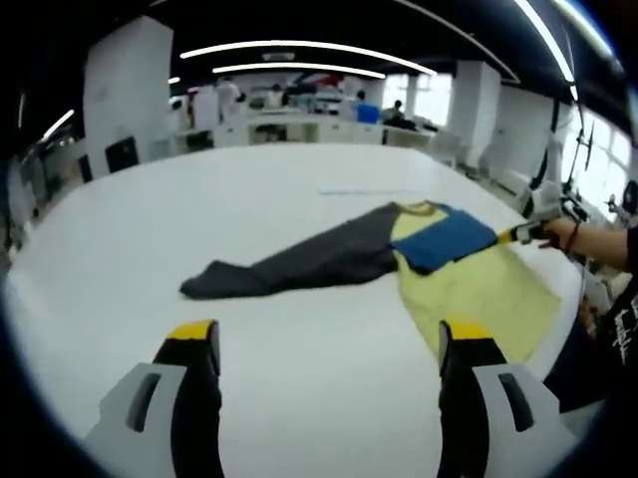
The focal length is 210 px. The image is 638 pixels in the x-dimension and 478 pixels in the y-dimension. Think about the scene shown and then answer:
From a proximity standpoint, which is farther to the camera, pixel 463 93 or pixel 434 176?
pixel 463 93

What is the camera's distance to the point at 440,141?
213.5cm

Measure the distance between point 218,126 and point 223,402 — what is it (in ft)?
7.539

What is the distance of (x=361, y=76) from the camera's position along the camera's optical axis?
521.3 centimetres

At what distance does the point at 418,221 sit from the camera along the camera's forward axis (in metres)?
0.427

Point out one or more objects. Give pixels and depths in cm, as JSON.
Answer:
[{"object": "grey sleeve", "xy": [299, 264], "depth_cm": 30.5}, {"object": "white table", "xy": [299, 398], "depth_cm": 15.6}]

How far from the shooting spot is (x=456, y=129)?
11.896ft

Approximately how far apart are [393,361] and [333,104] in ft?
19.721

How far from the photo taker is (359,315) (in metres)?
0.243

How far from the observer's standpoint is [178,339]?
7.5cm

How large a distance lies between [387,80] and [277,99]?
3.634m

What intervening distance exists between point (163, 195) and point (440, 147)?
8.868 ft

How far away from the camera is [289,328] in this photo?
22.2cm

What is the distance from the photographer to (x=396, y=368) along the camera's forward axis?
0.185m

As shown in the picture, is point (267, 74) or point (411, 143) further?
point (267, 74)

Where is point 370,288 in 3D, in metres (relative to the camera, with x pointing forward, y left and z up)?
(0.279, -0.059, -0.073)

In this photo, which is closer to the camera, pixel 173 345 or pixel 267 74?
pixel 173 345

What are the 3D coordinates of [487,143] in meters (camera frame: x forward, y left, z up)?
(3.156, -3.329, 1.888)
